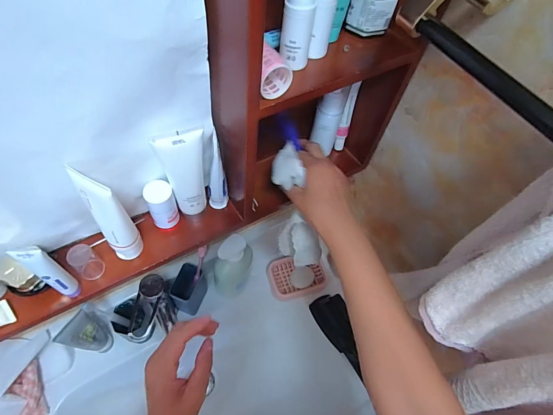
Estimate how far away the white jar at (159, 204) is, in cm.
44.0
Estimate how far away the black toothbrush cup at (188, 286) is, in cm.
65.3
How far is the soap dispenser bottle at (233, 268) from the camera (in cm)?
63.4
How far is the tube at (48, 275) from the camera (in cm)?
37.1
